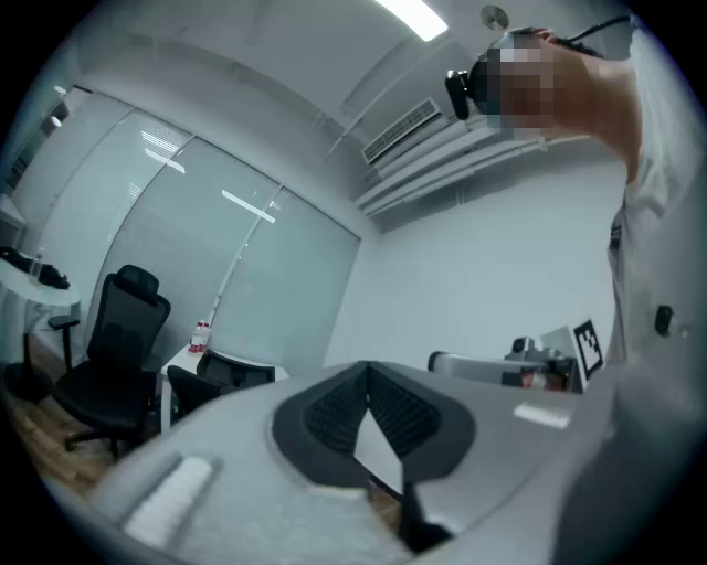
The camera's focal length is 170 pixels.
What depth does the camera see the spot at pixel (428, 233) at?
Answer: 1.49 meters.
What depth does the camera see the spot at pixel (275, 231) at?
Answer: 1.44 meters.
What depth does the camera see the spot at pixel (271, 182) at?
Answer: 1.43 meters.
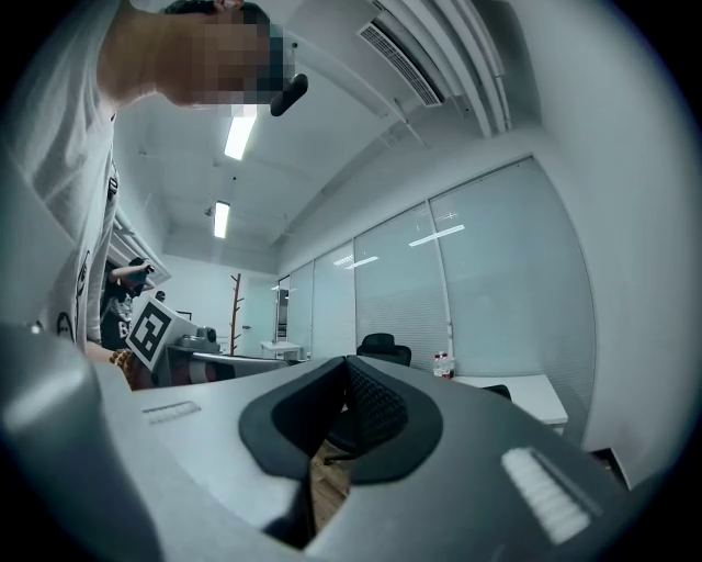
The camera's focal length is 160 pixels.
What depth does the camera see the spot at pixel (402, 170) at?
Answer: 1.82 meters.
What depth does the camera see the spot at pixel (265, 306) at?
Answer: 4.32 meters.
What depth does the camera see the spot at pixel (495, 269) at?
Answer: 1.03 meters.
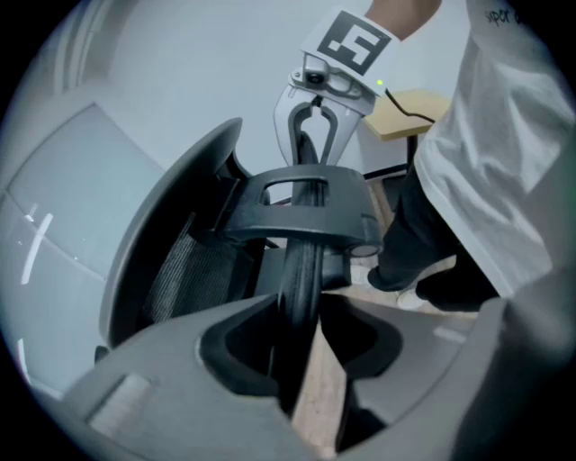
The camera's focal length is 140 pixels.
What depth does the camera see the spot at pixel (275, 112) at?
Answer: 0.14 meters.
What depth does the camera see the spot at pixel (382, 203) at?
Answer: 1.12 meters.
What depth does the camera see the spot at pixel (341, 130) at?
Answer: 0.14 meters.
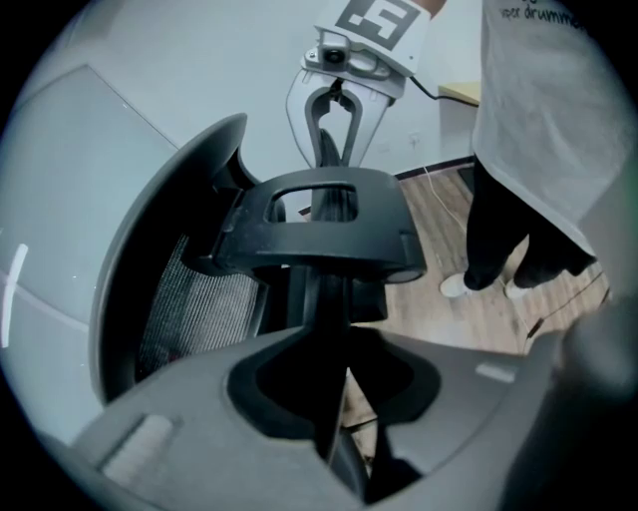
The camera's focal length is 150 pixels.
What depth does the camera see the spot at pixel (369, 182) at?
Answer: 0.10 meters.
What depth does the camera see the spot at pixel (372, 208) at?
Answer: 0.09 meters.
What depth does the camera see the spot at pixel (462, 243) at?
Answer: 0.85 meters.
